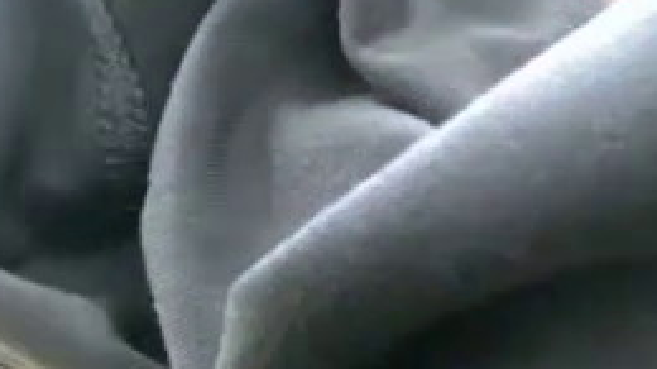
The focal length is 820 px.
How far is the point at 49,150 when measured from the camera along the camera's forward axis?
0.111m

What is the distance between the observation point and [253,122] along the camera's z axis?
93 millimetres

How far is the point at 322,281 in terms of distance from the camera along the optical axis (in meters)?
0.067

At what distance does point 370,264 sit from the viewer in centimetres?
6.6

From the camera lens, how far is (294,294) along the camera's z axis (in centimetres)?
6.8

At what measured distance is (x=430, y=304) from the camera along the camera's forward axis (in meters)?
0.065

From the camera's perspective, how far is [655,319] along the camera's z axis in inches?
2.48

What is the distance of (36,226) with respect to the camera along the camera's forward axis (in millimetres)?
113

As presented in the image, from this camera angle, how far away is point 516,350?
0.066 m
